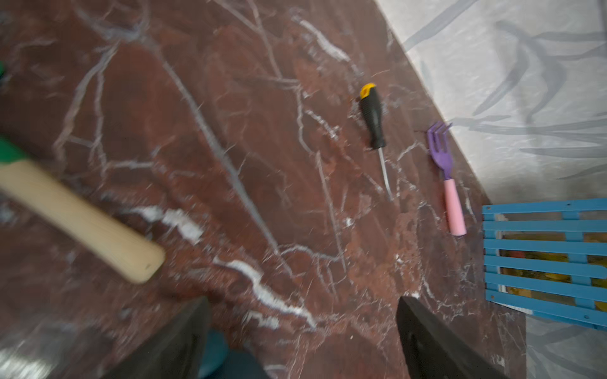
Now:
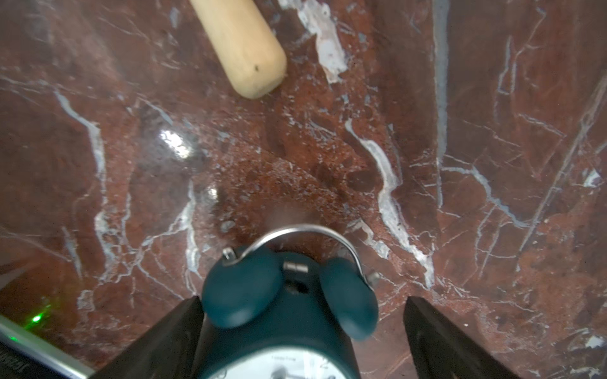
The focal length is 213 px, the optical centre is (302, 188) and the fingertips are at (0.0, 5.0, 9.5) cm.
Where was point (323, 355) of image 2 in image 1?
out of view
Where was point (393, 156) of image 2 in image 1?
[250, 261]
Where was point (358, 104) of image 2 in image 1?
[218, 246]
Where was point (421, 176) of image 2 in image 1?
[272, 263]
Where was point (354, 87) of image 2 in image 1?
[211, 238]
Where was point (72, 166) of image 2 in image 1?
out of view
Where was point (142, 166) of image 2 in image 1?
out of view
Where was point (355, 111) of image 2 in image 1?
[217, 250]
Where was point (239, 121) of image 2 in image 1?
[137, 296]
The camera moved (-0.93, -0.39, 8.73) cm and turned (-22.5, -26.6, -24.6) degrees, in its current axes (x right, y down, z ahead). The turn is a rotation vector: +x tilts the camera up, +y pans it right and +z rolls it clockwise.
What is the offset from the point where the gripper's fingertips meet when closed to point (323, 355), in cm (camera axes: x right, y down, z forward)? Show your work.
In image 1: out of view, so can't triangulate
Estimated depth ≈ 7.8 cm
Right of the camera ≈ 0.8 cm
Down from the camera ≈ 5.7 cm
From the fingertips = (right, down, depth) - fingertips = (0.8, 5.7, 7.8) - (0.0, 5.0, 9.5) = (0.8, 0.7, -1.7) cm
If I closed now, would that point be between the fingertips? yes
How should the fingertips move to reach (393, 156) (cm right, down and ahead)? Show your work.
In image 1: (250, 261)
Lens distortion: small
Without the rotation = (250, 261) rotated by (22.5, 26.6, 24.6) degrees = (342, 170)
Shift in x = 342 - 393 = -51 px
Pixels from centre = 342 - 302 = 40 px
Depth = (focal length * move right - pixels from centre * move ahead) / shift = (213 * (-0.93) - 40 * 8.73) / (-51) = (-198.09 - 349.2) / (-51) = -547.29 / (-51) = 10.7 cm
Right of the camera = (x - centre x) * depth / focal length = (393 - 302) * 10.7 / 213 = 4.6 cm
Down from the camera = (y - centre y) * depth / focal length = (156 - 188) * 10.7 / 213 = -1.6 cm
From the fingertips = (right, down, depth) - fingertips = (4.6, -1.6, 10.7) - (0.0, 5.0, 9.5) = (4.6, -6.6, 1.2) cm
If I closed now, would that point be between the fingertips? no
